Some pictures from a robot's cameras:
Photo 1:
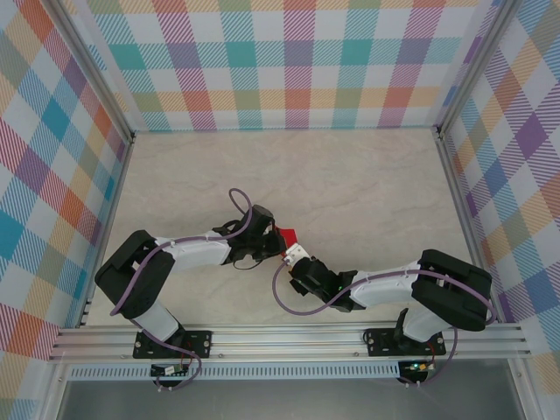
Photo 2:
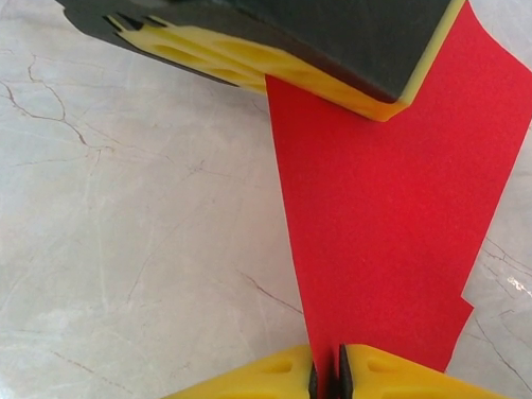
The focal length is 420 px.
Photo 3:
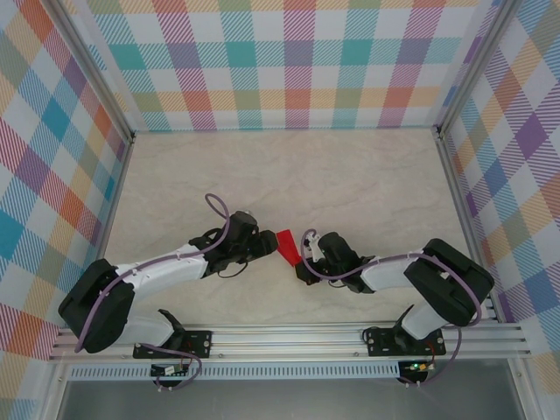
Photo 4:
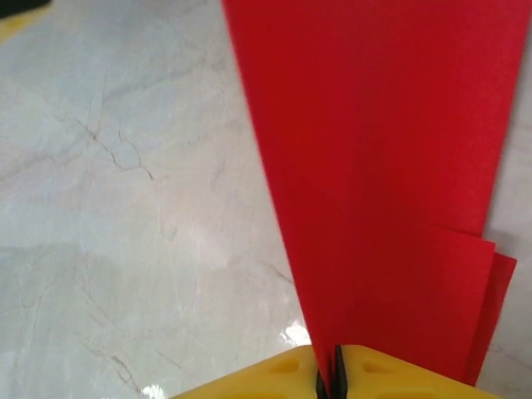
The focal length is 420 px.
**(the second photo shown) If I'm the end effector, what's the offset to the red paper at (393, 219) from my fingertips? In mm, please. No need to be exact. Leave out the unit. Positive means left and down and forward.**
-20, -13, +46

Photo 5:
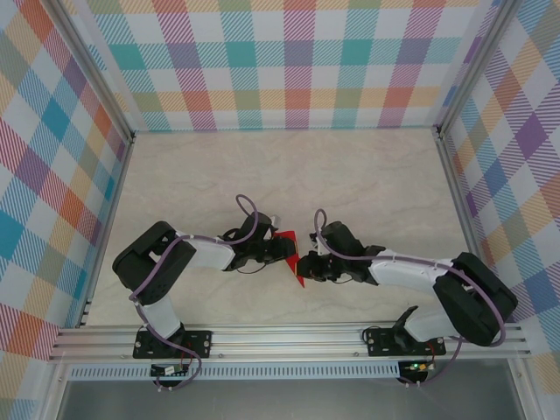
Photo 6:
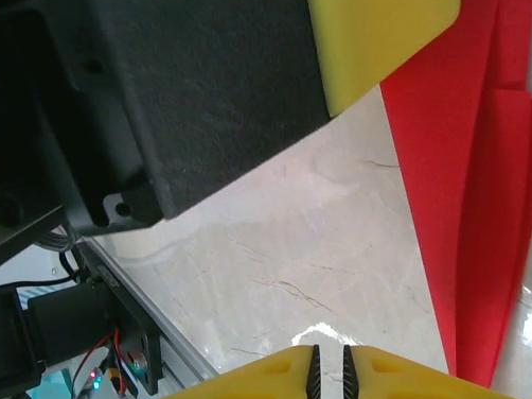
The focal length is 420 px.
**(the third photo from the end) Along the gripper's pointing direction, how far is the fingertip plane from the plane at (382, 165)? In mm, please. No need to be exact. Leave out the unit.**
28

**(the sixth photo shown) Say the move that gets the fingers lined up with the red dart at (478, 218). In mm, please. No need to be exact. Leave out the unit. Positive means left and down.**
-39, -22

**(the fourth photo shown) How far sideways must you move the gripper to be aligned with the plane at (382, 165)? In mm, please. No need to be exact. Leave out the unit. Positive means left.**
-12

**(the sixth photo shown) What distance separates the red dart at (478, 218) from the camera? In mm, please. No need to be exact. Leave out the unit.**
110

